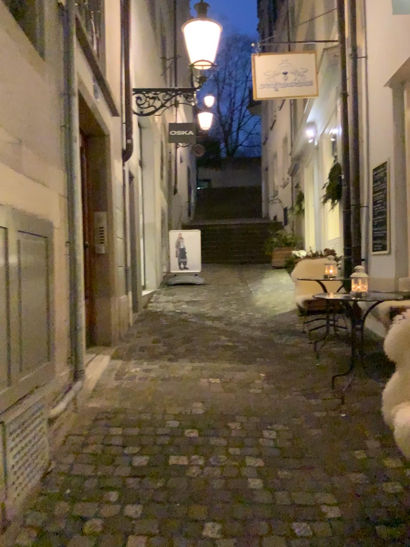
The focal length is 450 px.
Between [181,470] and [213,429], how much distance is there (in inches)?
19.0

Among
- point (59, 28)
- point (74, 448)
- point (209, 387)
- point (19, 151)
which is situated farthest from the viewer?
point (209, 387)

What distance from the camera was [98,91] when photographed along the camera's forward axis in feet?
12.6

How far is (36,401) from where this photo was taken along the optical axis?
7.00ft

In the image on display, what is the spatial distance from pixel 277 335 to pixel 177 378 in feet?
5.53

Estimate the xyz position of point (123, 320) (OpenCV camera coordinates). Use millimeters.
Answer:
(-875, 577, 4945)

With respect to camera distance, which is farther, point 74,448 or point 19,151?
point 74,448

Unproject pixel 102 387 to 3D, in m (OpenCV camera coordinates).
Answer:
(-0.76, 0.89, 3.39)

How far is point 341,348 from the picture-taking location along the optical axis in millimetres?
4336

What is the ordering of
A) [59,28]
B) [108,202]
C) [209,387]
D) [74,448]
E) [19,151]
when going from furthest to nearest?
[108,202] → [209,387] → [59,28] → [74,448] → [19,151]

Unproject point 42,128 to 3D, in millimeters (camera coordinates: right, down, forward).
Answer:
(-849, -732, 2387)

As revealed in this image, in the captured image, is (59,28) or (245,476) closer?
(245,476)

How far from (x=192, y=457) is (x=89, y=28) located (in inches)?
139

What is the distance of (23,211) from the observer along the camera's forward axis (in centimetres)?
206

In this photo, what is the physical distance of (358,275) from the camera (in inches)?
131

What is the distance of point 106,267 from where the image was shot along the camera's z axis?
452cm

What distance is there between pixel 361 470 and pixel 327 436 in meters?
0.38

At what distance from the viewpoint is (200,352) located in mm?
4363

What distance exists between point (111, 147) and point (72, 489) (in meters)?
3.28

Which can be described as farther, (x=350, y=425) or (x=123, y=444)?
(x=350, y=425)

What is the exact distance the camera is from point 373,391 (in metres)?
3.32

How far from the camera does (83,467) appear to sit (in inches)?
89.6

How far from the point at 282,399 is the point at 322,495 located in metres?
1.12
